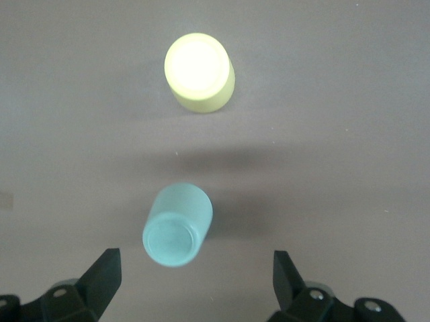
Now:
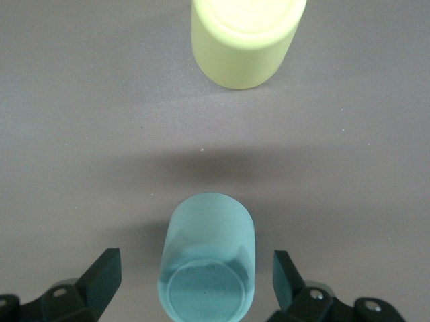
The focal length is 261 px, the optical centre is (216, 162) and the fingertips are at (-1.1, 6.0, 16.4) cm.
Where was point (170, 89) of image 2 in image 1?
[155, 111]
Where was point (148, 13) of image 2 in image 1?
[140, 61]
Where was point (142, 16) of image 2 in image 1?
[135, 62]
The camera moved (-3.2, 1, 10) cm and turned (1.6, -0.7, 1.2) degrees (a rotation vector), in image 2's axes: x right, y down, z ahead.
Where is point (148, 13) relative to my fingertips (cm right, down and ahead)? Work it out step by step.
Same point in image 1: (140, 61)
Lens distortion: small
With the camera's turn undone = (140, 61) rotated by (-1.6, 0.7, -1.2) degrees = (142, 71)
Shift in y = 71 - 13 = 58 px
Pixels from centre = 71 - 162 = -91 px
Depth = (focal length * move down - pixels from centre * move ahead) / shift = (261 * 1 - (-91) * 10) / 58 = (261 - (-910)) / 58 = 1171 / 58 = 20.2 cm
Right of the camera = (x - centre x) * depth / focal length = (148 - 216) * 20.2 / 261 = -5.3 cm
Down from the camera = (y - centre y) * depth / focal length = (13 - 162) * 20.2 / 261 = -11.5 cm
From the fingertips = (right, down, depth) - fingertips = (-5.3, -11.5, 20.2) - (-1.1, 6.0, 16.4) = (-4.2, -17.5, 3.8) cm
Between the fingers? no
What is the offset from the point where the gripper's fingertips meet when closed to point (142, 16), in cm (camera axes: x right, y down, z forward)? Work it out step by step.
Same point in image 1: (135, 62)
Lens distortion: small
With the camera's turn undone = (135, 62) rotated by (-1.6, 0.7, -1.2) degrees = (137, 72)
Shift in y = 72 - 16 = 56 px
Pixels from centre = 72 - 162 = -90 px
Depth = (focal length * move down - pixels from centre * move ahead) / shift = (261 * 1 - (-90) * 10) / 56 = (261 - (-900)) / 56 = 1161 / 56 = 20.7 cm
Right of the camera: about -6.0 cm
Down from the camera: about -11.7 cm
From the fingertips = (right, down, depth) - fingertips = (-6.0, -11.7, 20.7) - (-1.1, 6.0, 16.4) = (-4.9, -17.7, 4.3) cm
Between the fingers? no
